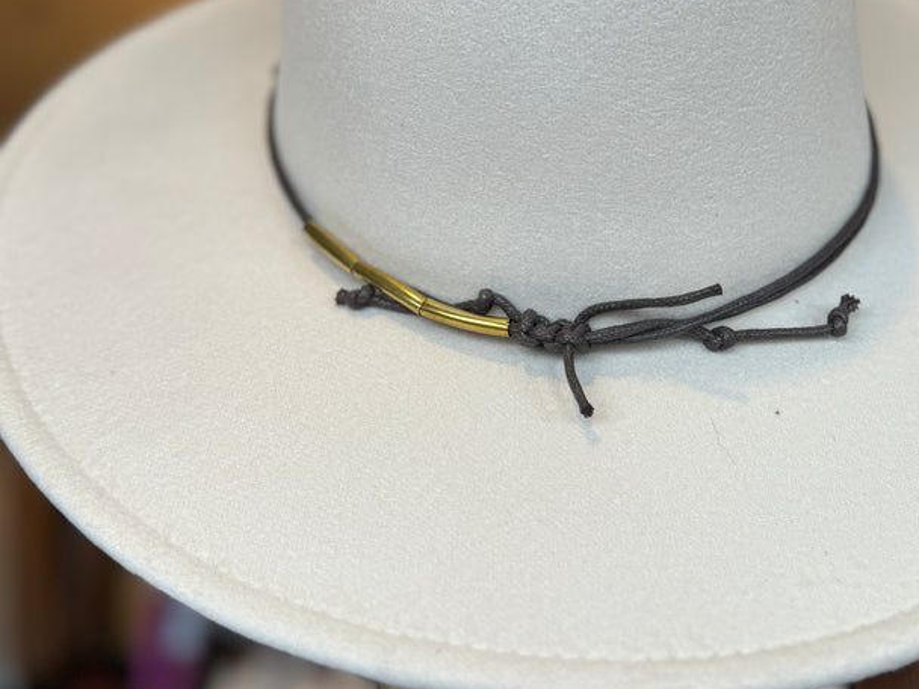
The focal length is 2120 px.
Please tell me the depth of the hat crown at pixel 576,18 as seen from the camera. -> I'd estimate 56.1 centimetres.
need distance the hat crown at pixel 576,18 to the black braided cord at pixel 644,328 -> Somewhere around 9.1 centimetres.
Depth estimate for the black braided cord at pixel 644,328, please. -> Depth: 59.2 centimetres.
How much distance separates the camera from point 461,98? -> About 57.7 centimetres.
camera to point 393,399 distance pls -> 59.0 centimetres.
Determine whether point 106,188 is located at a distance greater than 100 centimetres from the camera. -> No.
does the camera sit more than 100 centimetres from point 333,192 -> No.
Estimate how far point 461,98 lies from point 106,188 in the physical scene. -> About 14.8 centimetres, straight-line.
